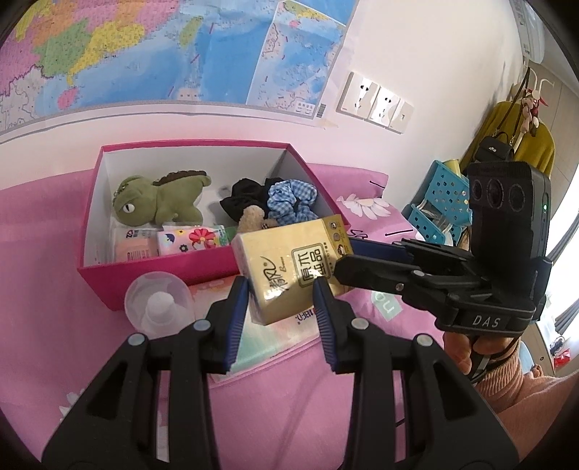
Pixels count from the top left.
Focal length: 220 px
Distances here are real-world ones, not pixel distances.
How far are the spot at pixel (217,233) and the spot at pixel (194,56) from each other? 226 millimetres.
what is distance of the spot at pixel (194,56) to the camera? 202 millimetres.
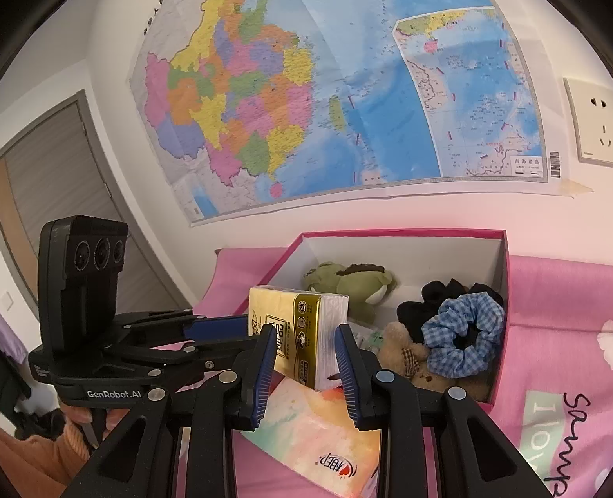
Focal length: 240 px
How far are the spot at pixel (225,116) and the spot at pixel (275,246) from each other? 292 millimetres.
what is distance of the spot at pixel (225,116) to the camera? 377 millimetres.
